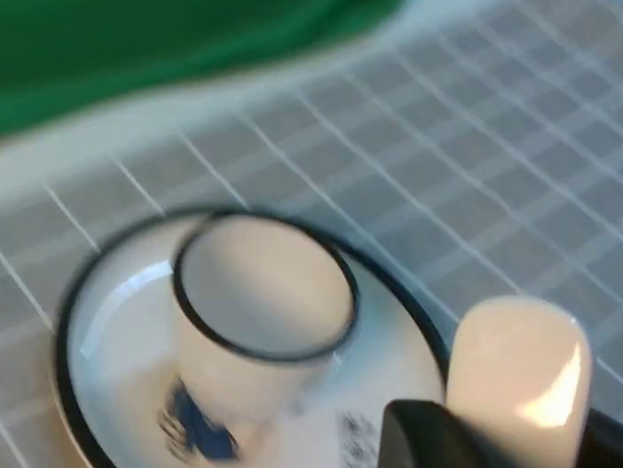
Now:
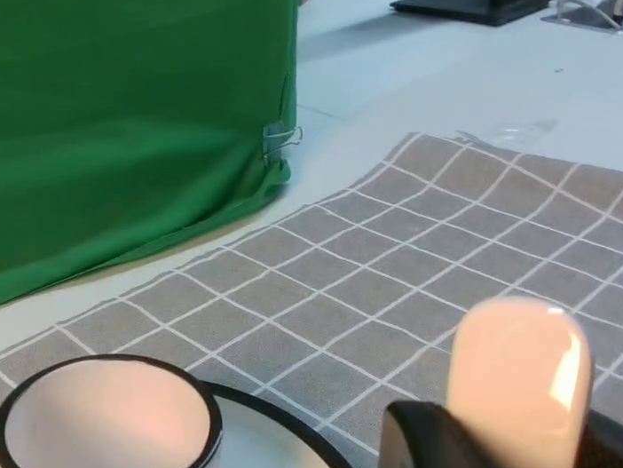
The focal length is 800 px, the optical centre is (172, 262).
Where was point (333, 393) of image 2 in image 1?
[429, 256]
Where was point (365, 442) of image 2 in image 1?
[451, 311]
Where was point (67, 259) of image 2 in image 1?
[193, 63]
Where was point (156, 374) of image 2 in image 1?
[312, 247]
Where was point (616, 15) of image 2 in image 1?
out of view
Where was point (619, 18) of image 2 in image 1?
out of view
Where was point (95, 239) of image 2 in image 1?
[222, 46]
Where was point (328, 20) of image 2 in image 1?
out of view
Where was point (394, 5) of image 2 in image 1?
out of view
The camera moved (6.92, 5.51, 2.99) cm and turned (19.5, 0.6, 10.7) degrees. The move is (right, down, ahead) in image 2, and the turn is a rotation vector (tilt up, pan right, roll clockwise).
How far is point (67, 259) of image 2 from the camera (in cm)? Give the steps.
Match in image 1: (193, 63)
Lens distortion: small
Without the rotation = (193, 63) rotated by (-19.5, -0.6, -10.7) degrees = (173, 338)
Parallax in x = 173 - 67 = 106 px
Pixels from centre = 173 - 172 = 1 px
Depth = (focal length × move right - pixels from centre × move ahead) / parallax = (800 × 6.92 - 1 × 2.99) / 106 = (5536 - 2.99) / 106 = 5533.01 / 106 = 52.2 cm
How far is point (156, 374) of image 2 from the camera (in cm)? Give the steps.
Match in image 1: (312, 247)
Lens distortion: small
Without the rotation = (312, 247) rotated by (-19.5, -0.6, -10.7) degrees = (331, 500)
Parallax in x = 331 - 156 = 175 px
Pixels from centre = 331 - 172 = 159 px
Depth = (focal length × move right - pixels from centre × move ahead) / parallax = (800 × 6.92 - 159 × 2.99) / 175 = (5536 - 475.41) / 175 = 5060.59 / 175 = 28.9 cm
